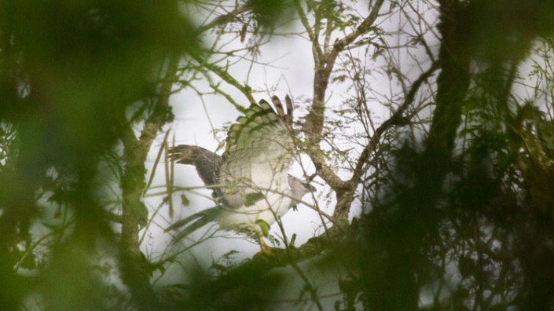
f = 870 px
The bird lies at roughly 5.11 metres from the camera.
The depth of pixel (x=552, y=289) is 4.07 metres.
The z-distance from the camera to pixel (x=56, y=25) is 4.18 metres.
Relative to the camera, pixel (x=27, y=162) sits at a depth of 4.14 metres.
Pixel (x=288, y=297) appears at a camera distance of 4.09 metres.
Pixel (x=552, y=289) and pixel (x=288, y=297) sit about 1.24 metres from each other.
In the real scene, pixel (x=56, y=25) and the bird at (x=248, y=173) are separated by 1.45 metres, point to point.
